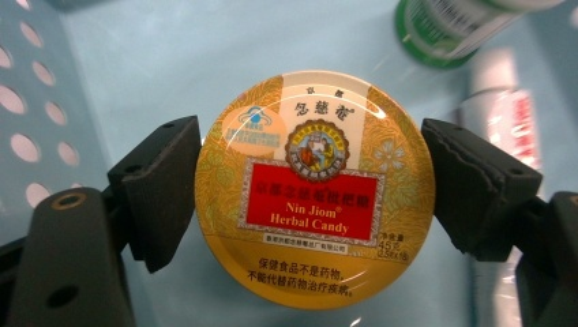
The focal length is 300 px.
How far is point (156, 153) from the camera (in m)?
0.07
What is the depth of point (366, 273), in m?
0.07
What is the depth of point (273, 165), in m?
0.07
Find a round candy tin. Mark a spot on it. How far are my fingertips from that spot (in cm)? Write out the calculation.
Where the fingertips would meet: at (302, 150), depth ≈ 10.8 cm
Round candy tin: at (315, 185), depth ≈ 7.2 cm
Forward = object depth - fingertip depth = 7.2 - 10.8 = -3.6 cm
Right of the fingertips ≈ 0.2 cm
Down from the fingertips ≈ 1.0 cm
Distance = √(forward² + right² + down²) = √((-3.6)² + 0.2² + 1.0²) = 3.7 cm
